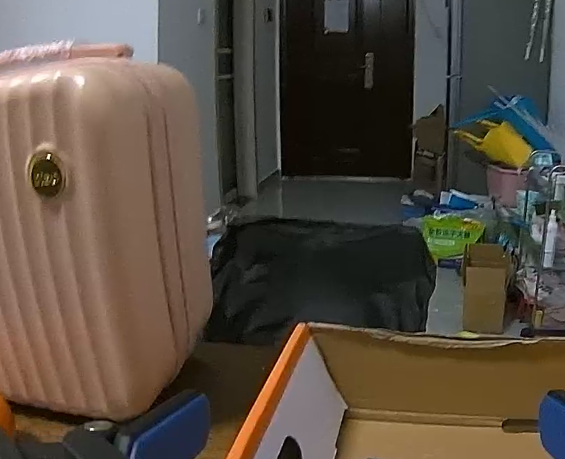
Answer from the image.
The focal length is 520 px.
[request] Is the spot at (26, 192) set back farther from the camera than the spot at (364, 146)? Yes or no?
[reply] No.
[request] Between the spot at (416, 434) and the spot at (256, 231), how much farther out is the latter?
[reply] 883 millimeters.
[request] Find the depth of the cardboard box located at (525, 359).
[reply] 284 millimeters.
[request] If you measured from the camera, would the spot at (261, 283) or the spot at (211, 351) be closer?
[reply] The spot at (211, 351).
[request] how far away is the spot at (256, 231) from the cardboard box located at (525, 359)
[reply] 929 millimeters.
